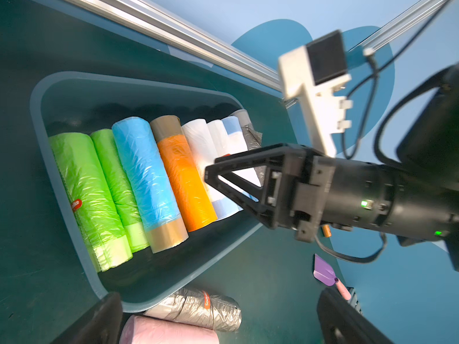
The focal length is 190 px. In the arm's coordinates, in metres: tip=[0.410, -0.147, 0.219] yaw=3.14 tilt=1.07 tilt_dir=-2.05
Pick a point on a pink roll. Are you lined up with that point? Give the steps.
Pink roll: pixel (145, 330)
Going straight down, the gripper lands at: (111, 284)
Gap right in the image ≈ 0.037 m
Gap up in the image ≈ -0.043 m
Image right, in the arm's axes = (cos(yaw), sin(yaw)) = (cos(3.14), sin(3.14)) = (-1.000, 0.002)
Image up, in the arm's axes = (-sin(yaw), cos(yaw)) = (-0.002, -1.000)
Move = gap right * image right + gap up * image up = 0.037 * (-1.000, 0.002) + (-0.043) * (-0.002, -1.000) = (-0.037, 0.043) m
Target = tip + move = (0.410, -0.147) + (-0.037, 0.043) = (0.373, -0.104) m
Length of the move = sqrt((-0.037)^2 + 0.043^2) = 0.057 m
Lined up (within 0.02 m)? 0.057 >= 0.02, so no
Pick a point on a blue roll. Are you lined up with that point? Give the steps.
Blue roll: pixel (137, 148)
Going straight down, the gripper lands at: (111, 284)
Gap right in the image ≈ -0.019 m, ignoring height (the point only appears right of the landing spot because of the viewpoint)
Gap up in the image ≈ 0.129 m
Image right, in the arm's axes = (cos(yaw), sin(yaw)) = (cos(3.14), sin(3.14)) = (-1.000, 0.002)
Image up, in the arm's axes = (-sin(yaw), cos(yaw)) = (-0.002, -1.000)
Move = gap right * image right + gap up * image up = -0.019 * (-1.000, 0.002) + 0.129 * (-0.002, -1.000) = (0.019, -0.129) m
Target = tip + move = (0.410, -0.147) + (0.019, -0.129) = (0.429, -0.276) m
Length of the move = sqrt(0.019^2 + (-0.129)^2) = 0.130 m
Lined up (within 0.02 m)? 0.130 >= 0.02, so no
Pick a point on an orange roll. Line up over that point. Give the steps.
Orange roll: pixel (191, 196)
Going straight down, the gripper lands at: (111, 284)
Gap right in the image ≈ 0.054 m
Gap up in the image ≈ 0.092 m
Image right, in the arm's axes = (cos(yaw), sin(yaw)) = (cos(3.14), sin(3.14)) = (-1.000, 0.002)
Image up, in the arm's axes = (-sin(yaw), cos(yaw)) = (-0.002, -1.000)
Move = gap right * image right + gap up * image up = 0.054 * (-1.000, 0.002) + 0.092 * (-0.002, -1.000) = (-0.054, -0.092) m
Target = tip + move = (0.410, -0.147) + (-0.054, -0.092) = (0.356, -0.239) m
Length of the move = sqrt((-0.054)^2 + (-0.092)^2) = 0.107 m
Lined up already (within 0.02 m)? 0.107 >= 0.02, so no
